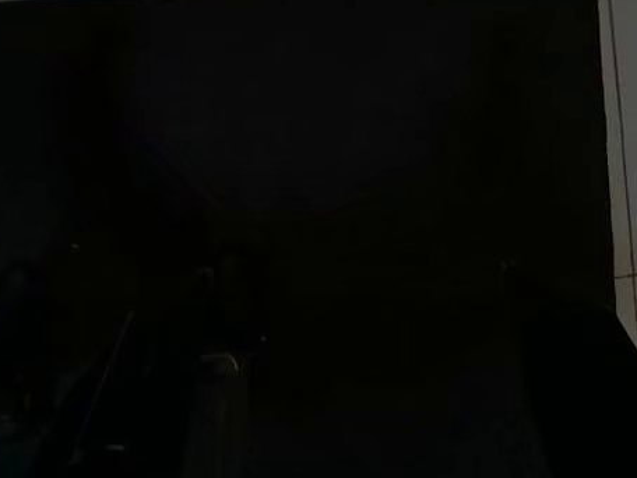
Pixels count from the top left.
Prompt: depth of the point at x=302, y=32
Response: About 628 millimetres.

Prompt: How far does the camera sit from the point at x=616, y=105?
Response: About 655 millimetres.

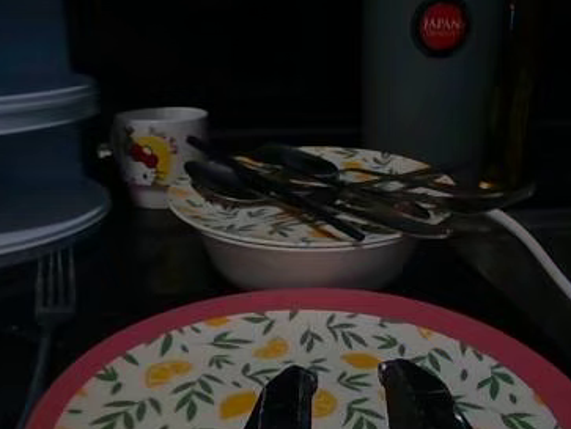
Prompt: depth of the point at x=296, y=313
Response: About 334 millimetres.

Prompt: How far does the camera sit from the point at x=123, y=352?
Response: About 293 millimetres.

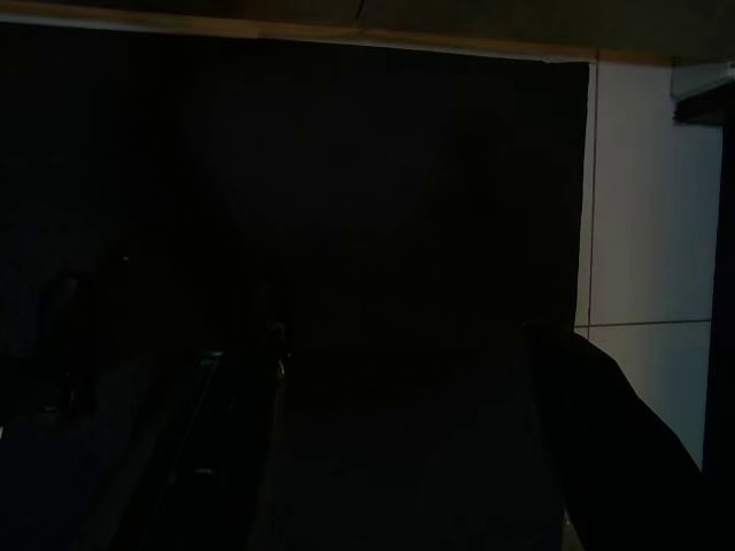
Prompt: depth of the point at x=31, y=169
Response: About 572 millimetres.

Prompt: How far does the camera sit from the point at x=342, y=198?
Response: About 631 millimetres.

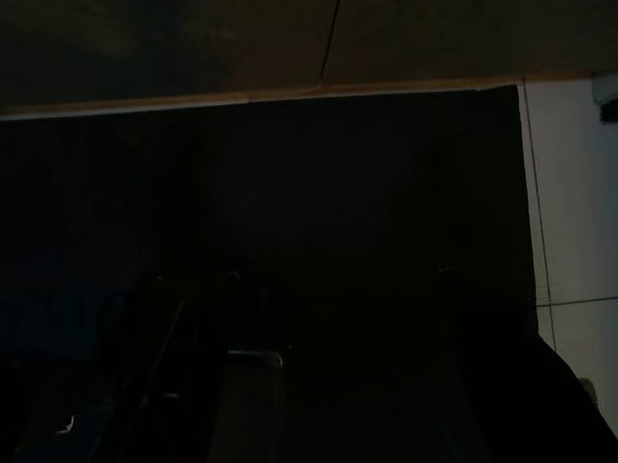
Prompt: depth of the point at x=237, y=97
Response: About 632 millimetres.

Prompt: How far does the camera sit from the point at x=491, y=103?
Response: About 684 millimetres.

